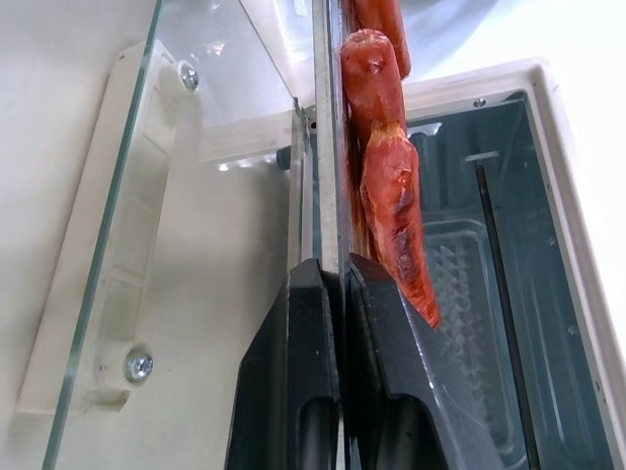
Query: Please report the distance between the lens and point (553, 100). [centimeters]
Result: Roughly 22.5 cm
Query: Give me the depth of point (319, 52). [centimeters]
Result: Roughly 11.2 cm
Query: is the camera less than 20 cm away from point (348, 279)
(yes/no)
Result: Yes
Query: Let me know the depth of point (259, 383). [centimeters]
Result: Roughly 6.0 cm
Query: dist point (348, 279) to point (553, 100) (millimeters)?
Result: Roughly 210 mm
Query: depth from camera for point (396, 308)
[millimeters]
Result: Roughly 69 mm
